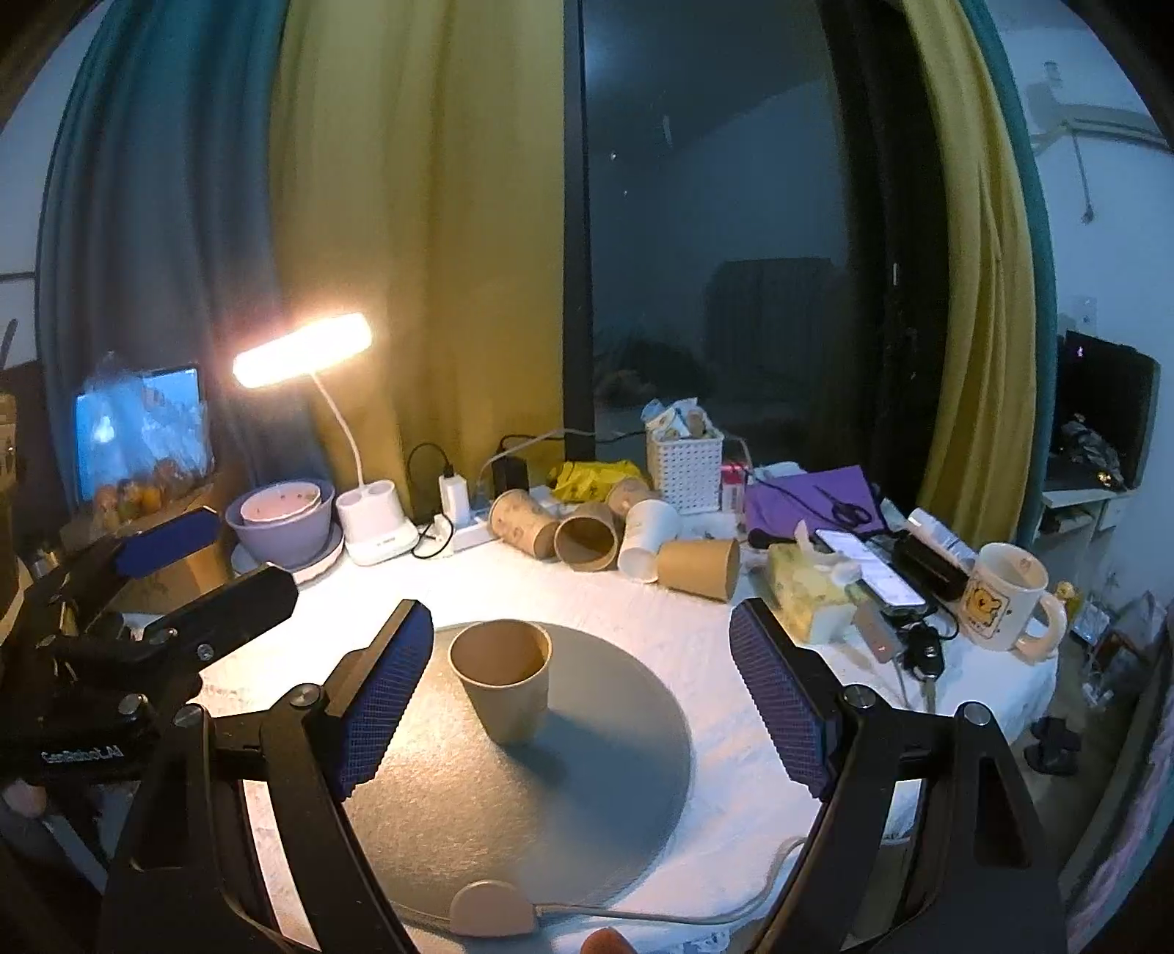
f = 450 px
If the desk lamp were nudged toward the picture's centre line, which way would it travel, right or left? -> right
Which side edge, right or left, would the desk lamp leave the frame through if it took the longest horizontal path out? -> right
